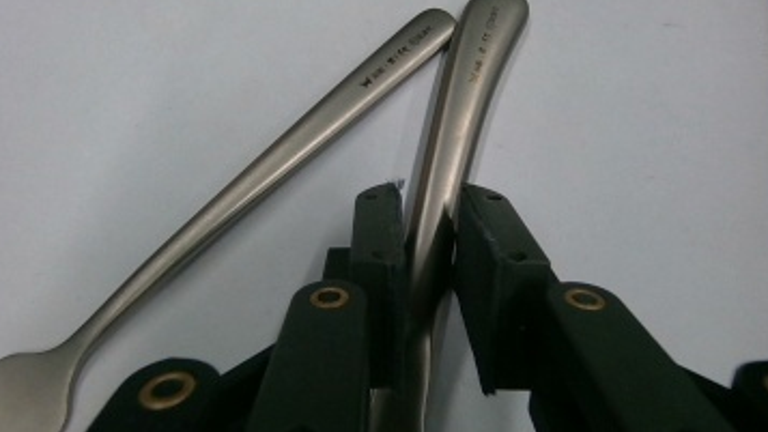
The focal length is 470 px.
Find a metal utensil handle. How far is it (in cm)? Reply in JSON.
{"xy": [422, 35], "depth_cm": 13.6}
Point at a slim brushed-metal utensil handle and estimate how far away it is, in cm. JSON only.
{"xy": [493, 18], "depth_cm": 13.6}
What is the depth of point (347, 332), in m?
0.061
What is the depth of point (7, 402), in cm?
9.7
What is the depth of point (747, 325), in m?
0.107
